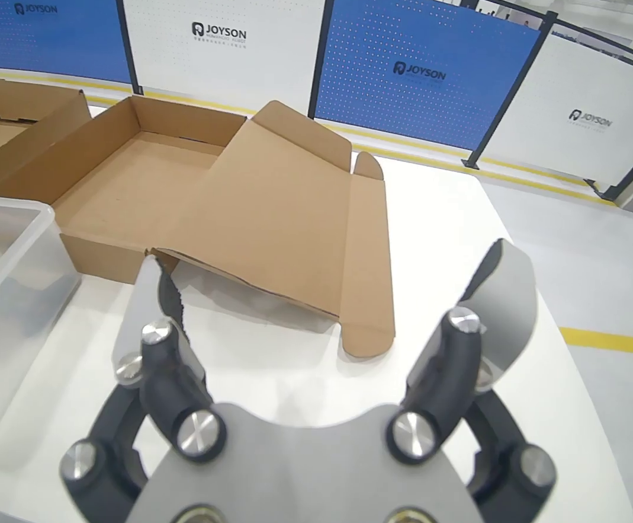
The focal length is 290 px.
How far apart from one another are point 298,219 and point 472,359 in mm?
314

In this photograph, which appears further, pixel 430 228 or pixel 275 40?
pixel 275 40

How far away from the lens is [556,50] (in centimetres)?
175.1

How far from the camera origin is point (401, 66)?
77.44 inches

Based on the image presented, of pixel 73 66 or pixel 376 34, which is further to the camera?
pixel 73 66

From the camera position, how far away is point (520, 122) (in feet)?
7.045

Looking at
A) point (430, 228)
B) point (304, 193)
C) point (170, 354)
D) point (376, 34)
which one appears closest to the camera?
point (170, 354)

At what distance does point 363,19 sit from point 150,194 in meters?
2.145

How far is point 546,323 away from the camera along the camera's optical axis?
1.227 feet

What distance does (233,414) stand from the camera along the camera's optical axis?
0.207 ft

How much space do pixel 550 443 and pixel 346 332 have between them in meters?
0.229

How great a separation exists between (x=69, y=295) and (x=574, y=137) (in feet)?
10.478

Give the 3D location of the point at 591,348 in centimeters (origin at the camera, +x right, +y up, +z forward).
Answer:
(132.8, -42.5, 133.4)

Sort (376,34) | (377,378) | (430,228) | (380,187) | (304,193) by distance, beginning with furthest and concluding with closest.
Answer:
(376,34), (380,187), (430,228), (304,193), (377,378)

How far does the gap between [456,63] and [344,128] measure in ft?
3.044

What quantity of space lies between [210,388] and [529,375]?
34.3 cm

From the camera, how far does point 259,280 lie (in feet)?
0.913

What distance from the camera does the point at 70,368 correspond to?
0.246 m

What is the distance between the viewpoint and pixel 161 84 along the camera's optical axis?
2.175 meters

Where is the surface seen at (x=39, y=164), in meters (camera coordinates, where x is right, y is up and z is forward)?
(-0.353, 0.122, 0.327)

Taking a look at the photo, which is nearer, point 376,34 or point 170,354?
point 170,354

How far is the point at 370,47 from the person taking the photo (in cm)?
189.7

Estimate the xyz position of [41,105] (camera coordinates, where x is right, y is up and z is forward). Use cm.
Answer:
(-48.6, 27.4, 44.2)
